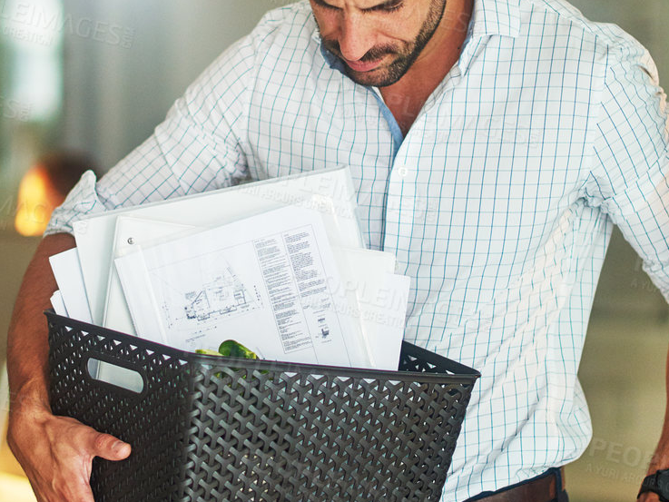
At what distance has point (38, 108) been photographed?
569 cm

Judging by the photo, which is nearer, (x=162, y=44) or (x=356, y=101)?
(x=356, y=101)

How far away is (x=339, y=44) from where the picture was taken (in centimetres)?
141

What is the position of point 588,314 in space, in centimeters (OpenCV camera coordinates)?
(32, 8, 161)

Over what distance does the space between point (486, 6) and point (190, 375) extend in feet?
2.07

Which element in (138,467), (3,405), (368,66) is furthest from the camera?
(3,405)

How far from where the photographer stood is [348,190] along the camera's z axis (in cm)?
129

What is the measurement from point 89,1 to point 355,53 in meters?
4.38

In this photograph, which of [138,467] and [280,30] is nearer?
[138,467]

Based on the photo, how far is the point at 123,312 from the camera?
1.23m

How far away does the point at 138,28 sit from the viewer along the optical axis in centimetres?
544

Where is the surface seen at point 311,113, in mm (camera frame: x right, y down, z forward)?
(-27, -167, 1532)

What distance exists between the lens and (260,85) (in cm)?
156

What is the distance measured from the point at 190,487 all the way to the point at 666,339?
2.51 m

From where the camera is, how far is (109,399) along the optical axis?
1.17m

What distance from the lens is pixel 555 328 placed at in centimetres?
153

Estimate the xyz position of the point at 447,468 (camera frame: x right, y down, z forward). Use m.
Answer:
(0.11, 0.21, 1.25)

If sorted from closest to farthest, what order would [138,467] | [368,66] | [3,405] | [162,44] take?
[138,467] → [368,66] → [3,405] → [162,44]

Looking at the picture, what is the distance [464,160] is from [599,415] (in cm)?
194

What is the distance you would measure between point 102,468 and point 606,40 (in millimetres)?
738

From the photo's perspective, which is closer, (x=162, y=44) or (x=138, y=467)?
(x=138, y=467)

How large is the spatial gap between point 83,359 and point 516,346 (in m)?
0.53

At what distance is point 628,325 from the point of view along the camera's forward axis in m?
3.43
